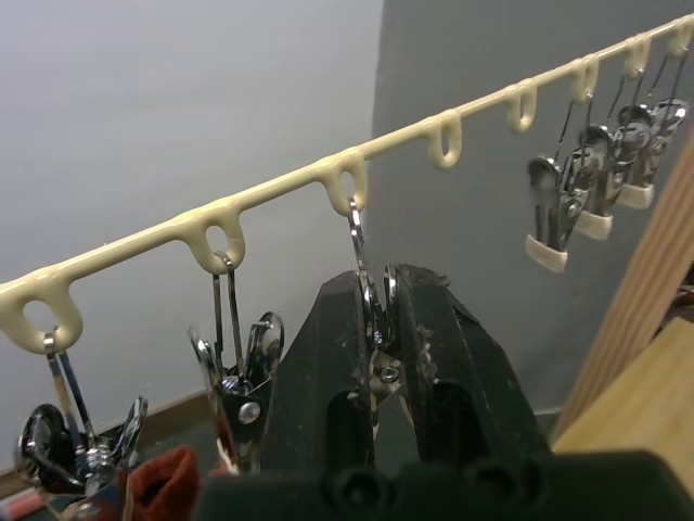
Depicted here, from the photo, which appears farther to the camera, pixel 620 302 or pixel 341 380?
pixel 620 302

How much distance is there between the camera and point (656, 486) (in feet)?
0.149

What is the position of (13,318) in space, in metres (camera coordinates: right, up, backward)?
(-0.076, -0.014, -0.094)

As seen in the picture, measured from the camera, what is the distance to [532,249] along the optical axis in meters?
0.182

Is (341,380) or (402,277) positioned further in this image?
(402,277)

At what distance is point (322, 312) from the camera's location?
8.3 cm

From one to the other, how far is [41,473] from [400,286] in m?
0.103

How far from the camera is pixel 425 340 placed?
7.1cm

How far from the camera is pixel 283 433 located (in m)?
0.063

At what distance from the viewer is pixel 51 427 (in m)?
0.113

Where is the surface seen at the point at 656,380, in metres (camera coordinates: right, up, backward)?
(0.277, -0.115, -0.393)

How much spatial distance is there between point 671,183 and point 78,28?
75.6cm

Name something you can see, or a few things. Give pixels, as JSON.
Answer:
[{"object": "silver clip", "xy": [372, 327]}]

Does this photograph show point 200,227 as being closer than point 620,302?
Yes

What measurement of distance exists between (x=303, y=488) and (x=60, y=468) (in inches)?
3.76

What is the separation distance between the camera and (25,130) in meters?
0.615

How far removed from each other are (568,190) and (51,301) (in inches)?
6.55

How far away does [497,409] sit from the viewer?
0.062 m
